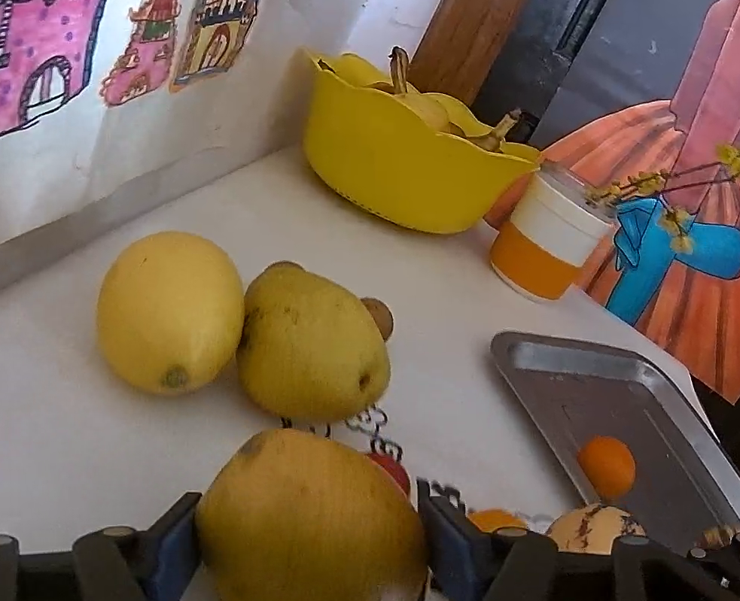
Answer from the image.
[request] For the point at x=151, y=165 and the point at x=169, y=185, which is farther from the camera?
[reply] The point at x=169, y=185.
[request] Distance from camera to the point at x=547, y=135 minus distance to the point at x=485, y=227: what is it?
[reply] 17.4 centimeters.
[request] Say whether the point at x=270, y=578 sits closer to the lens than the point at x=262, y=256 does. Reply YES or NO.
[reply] YES.
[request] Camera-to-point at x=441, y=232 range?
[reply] 44.9 centimeters.
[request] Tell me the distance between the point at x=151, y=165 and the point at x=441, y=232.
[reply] 25.1 centimeters.
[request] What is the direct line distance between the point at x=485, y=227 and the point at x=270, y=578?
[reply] 49.8 centimeters.
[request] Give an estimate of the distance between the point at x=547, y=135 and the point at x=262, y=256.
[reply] 57.2 centimeters.
